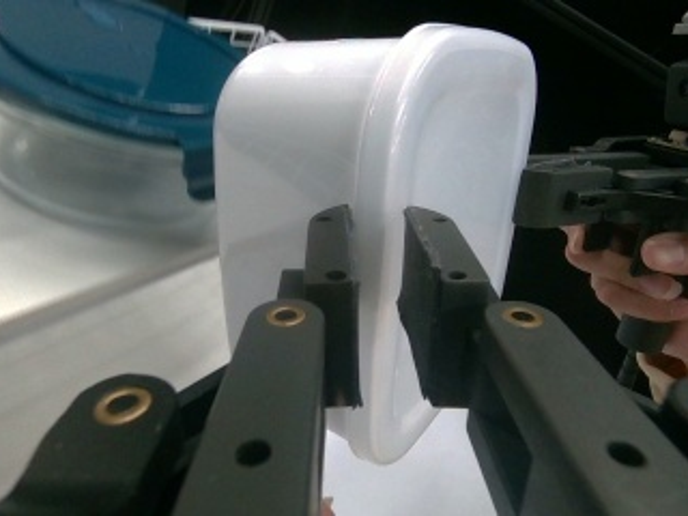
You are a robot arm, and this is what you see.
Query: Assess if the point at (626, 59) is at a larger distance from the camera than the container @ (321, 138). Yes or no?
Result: yes
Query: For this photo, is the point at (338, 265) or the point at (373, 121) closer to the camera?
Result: the point at (338, 265)
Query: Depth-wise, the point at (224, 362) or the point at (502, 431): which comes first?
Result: the point at (502, 431)
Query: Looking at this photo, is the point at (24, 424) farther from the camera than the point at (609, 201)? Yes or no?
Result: yes
